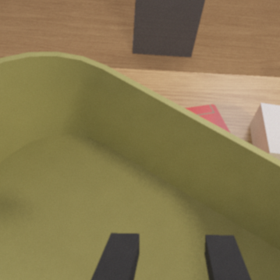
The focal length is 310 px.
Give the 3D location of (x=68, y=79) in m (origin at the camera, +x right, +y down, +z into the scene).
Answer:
(-0.050, -0.043, 0.231)

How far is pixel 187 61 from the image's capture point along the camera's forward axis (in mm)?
1751

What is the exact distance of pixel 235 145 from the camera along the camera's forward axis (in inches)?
7.25

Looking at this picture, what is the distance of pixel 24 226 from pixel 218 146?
14.6cm

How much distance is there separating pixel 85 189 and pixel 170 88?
148 mm

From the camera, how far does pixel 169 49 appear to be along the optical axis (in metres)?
1.730

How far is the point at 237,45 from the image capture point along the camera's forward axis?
74.70 inches

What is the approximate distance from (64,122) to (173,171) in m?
0.100

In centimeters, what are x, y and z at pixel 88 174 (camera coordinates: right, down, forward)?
(-4.1, 2.8, 25.6)

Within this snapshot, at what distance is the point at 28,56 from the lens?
21.4cm

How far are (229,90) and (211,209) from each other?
0.502ft

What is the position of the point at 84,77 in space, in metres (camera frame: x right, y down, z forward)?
(-0.038, -0.044, 0.226)

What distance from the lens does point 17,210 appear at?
0.233 m

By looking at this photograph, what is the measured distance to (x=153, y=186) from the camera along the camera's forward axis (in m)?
0.253

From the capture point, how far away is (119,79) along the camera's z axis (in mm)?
209

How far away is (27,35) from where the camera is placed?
1.765m
